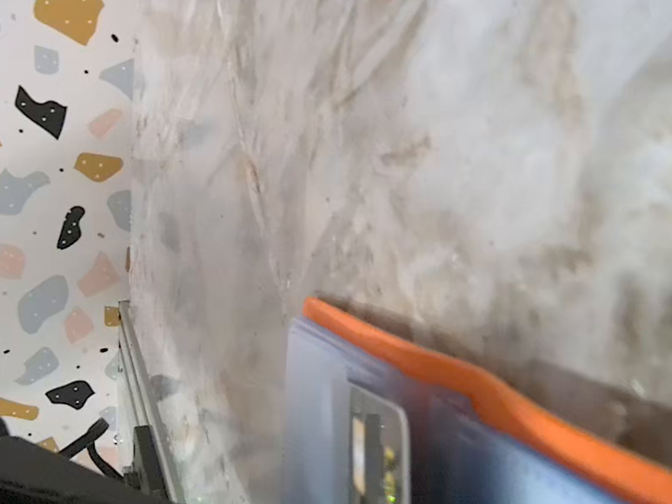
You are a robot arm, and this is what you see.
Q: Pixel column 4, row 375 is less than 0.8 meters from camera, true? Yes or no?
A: Yes.
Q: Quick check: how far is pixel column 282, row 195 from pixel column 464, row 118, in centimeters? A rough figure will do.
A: Approx. 9 centimeters.
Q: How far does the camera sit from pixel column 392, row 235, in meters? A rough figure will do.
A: Approx. 0.12 meters.
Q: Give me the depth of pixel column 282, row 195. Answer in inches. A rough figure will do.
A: Approx. 7 inches.
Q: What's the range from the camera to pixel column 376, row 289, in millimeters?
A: Approx. 126 millimeters.
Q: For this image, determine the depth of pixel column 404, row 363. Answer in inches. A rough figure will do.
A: Approx. 4 inches.
